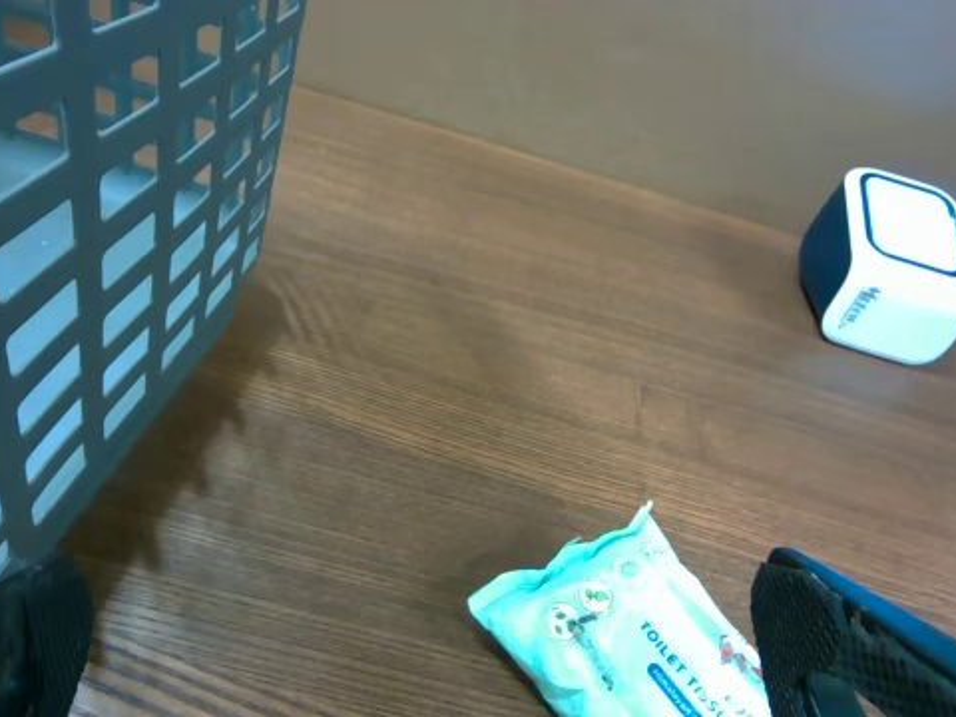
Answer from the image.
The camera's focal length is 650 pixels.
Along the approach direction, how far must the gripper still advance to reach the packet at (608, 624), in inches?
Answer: 3 inches
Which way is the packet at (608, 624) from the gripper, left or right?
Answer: right
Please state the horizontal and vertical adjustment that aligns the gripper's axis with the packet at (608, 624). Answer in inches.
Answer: right by 2 inches, then down by 4 inches
